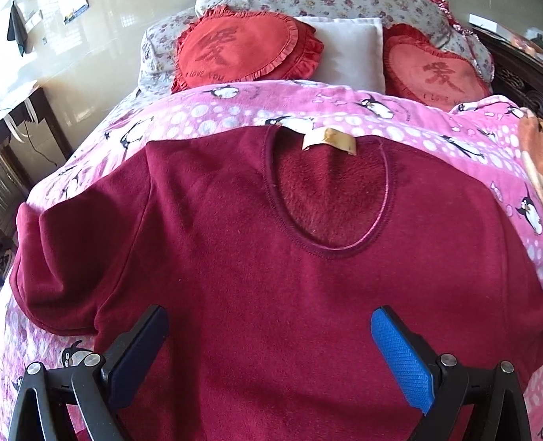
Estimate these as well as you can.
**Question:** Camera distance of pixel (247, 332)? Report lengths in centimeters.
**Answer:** 15.6 cm

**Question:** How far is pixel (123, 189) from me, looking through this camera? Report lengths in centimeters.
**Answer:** 19.5 cm

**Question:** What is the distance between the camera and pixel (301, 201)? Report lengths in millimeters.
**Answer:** 180 mm

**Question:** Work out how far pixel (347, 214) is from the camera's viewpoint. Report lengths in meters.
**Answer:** 0.171 m

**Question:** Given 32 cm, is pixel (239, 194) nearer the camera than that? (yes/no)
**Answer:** Yes

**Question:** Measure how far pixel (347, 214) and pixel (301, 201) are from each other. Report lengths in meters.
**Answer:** 0.035 m

